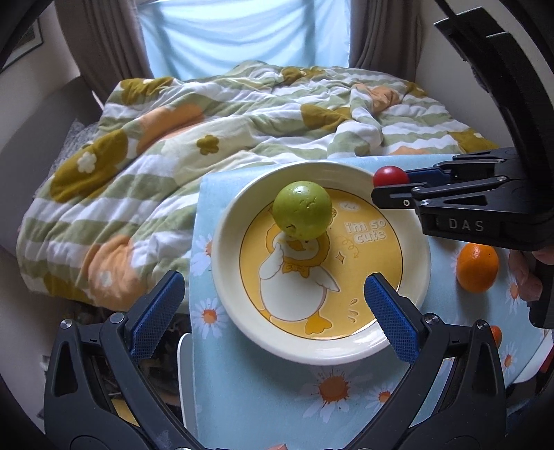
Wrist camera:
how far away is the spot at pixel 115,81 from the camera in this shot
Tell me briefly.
81.7 cm from the camera.
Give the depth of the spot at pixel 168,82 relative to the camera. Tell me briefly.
Close to 66.1 cm.
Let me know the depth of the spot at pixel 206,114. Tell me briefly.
The camera is 68.6 cm from the spot at pixel 206,114.
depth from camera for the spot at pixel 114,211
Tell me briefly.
Around 47.2 cm.
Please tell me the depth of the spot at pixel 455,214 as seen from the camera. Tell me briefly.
Depth: 7.7 cm.
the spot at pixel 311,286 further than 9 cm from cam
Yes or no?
Yes
